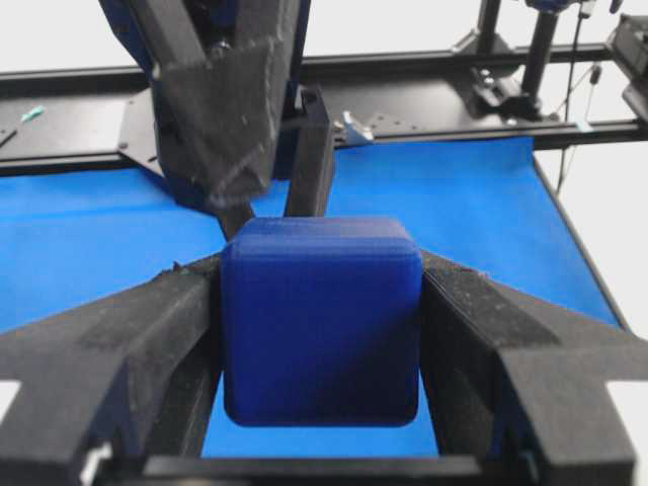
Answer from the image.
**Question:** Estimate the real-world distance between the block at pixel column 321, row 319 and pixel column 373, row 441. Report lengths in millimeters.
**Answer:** About 321 mm

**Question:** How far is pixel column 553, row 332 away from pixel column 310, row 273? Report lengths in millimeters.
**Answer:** About 58 mm

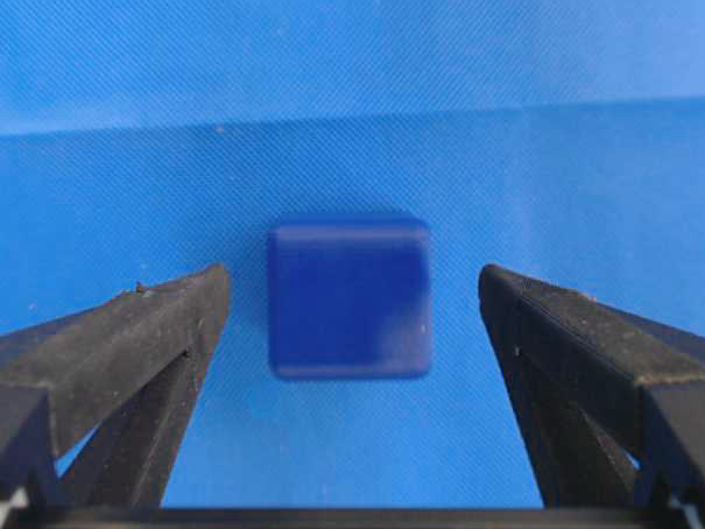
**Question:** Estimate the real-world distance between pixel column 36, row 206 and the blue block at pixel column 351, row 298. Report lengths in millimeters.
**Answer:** About 102 mm

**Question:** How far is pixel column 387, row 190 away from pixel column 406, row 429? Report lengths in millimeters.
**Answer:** About 73 mm

